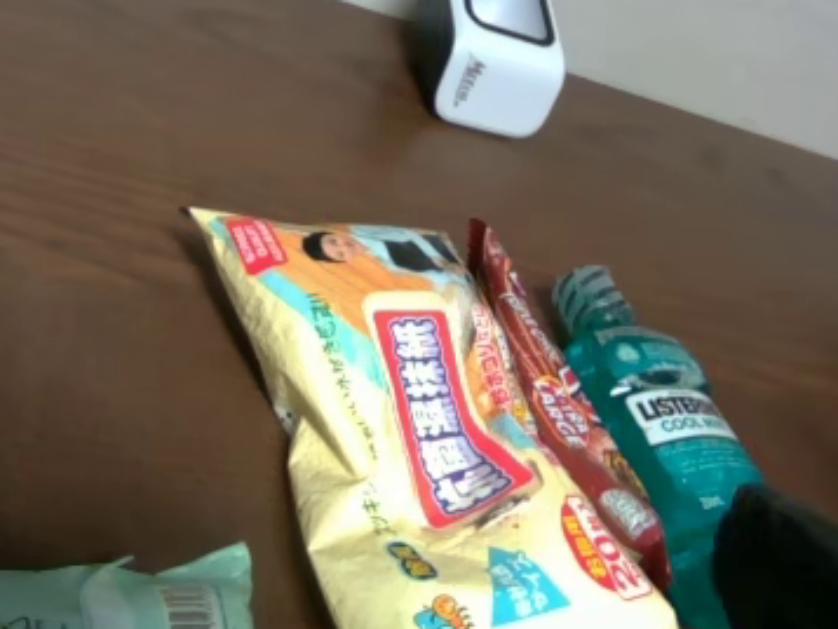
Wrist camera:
I need to point straight at the pale green packet. How much left/right, how much up/down? 6.3 cm left / 9.7 cm down.
Determine how far the end effector tips are from the mouthwash bottle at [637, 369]. 27.7 cm.
